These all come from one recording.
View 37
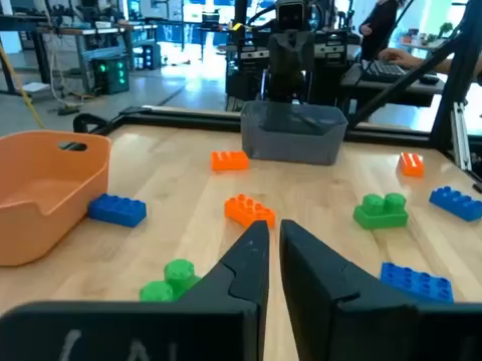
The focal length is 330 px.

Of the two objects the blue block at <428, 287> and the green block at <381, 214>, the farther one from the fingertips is the green block.
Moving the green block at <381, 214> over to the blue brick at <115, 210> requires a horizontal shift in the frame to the left.
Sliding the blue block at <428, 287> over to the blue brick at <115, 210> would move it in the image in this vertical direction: up.
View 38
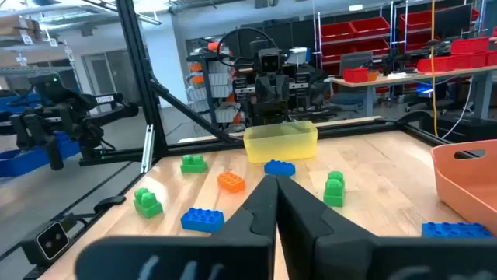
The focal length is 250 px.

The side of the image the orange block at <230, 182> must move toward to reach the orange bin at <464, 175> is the right.
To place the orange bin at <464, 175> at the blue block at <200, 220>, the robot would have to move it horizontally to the left in the image.
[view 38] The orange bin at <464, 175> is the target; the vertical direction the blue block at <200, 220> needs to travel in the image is up.
